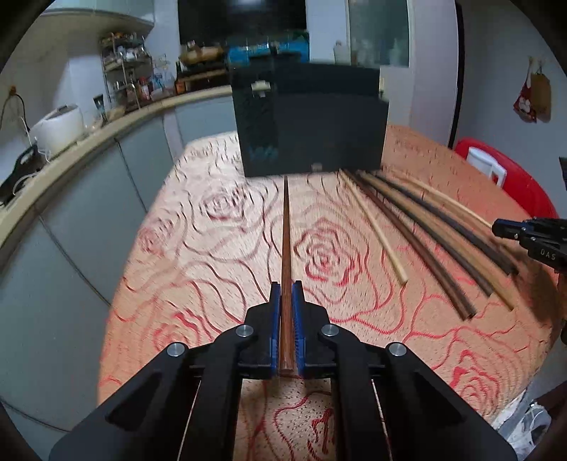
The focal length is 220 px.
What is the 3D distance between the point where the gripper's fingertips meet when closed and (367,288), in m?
0.07

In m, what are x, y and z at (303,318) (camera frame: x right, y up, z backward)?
(0.008, -0.035, -0.088)

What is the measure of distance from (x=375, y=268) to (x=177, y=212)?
0.23 meters

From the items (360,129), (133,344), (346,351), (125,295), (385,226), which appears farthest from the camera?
(360,129)

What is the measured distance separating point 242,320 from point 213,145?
41.0 centimetres

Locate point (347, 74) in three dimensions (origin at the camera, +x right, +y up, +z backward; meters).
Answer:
(0.092, 0.229, -0.238)

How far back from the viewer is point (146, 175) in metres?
0.79

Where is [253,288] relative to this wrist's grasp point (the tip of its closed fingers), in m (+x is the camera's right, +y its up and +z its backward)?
(-0.023, -0.007, -0.038)

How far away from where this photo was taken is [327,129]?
0.851ft

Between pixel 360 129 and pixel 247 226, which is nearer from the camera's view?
pixel 247 226

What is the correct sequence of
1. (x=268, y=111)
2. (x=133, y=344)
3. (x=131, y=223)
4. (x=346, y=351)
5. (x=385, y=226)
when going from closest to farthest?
(x=346, y=351) < (x=133, y=344) < (x=385, y=226) < (x=268, y=111) < (x=131, y=223)

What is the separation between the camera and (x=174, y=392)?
4.8 cm

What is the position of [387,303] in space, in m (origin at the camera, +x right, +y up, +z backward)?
(0.080, -0.052, -0.150)

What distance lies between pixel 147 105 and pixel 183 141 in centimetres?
40.7

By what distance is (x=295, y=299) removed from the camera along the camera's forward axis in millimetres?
102

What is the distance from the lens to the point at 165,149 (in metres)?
0.97

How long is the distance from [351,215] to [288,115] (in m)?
0.14

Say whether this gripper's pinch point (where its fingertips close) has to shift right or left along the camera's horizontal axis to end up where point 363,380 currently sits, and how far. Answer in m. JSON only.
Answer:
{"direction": "right", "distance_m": 0.025}

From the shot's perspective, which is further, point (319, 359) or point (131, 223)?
point (131, 223)

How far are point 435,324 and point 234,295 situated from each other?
0.16 meters

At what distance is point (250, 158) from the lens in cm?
28.2

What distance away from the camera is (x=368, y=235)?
0.20m

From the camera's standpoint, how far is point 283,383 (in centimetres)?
11.4

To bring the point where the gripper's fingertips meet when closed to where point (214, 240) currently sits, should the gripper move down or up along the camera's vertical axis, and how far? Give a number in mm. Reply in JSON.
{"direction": "up", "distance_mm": 30}

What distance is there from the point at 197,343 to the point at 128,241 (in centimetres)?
70.4

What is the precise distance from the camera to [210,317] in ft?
0.49

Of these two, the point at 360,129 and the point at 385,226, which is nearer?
the point at 385,226
